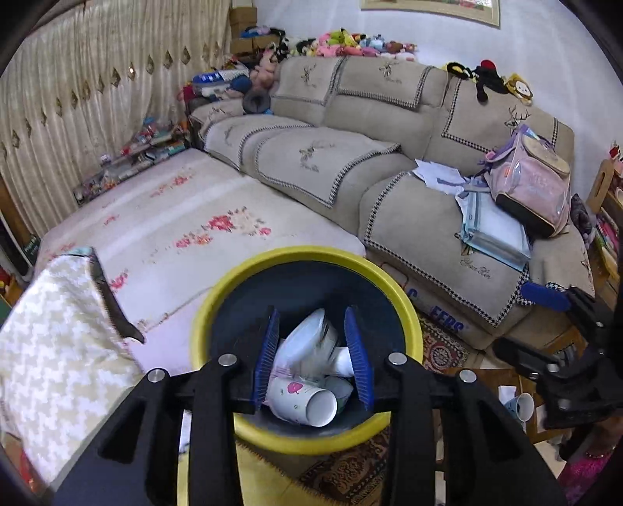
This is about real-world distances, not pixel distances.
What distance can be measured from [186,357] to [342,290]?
59.4 cm

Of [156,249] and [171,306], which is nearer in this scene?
[171,306]

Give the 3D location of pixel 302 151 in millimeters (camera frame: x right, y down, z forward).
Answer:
(-30, -476, 1018)

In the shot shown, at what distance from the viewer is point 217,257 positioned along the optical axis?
92.6 centimetres

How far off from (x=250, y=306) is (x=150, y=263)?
887mm

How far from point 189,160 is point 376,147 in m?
1.487

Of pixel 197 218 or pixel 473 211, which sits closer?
pixel 473 211

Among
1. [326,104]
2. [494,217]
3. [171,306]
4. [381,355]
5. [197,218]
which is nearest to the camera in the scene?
[381,355]

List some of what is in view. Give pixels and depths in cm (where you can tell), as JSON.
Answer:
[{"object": "blurred white cup", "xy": [312, 339], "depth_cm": 29.6}, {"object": "beige sofa", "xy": [351, 163], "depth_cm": 90.0}, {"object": "pink backpack", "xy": [534, 187]}]

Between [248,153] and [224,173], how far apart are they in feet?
1.000

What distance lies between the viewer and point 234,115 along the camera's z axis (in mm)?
1564

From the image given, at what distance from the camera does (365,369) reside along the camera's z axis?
7.8 centimetres

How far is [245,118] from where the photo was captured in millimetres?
1457

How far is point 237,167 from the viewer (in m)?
1.415

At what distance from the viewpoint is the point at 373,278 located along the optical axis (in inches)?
10.55

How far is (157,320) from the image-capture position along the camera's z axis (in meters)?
0.707

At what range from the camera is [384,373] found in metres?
0.073

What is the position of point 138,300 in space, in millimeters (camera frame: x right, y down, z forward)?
(-675, 172, 760)
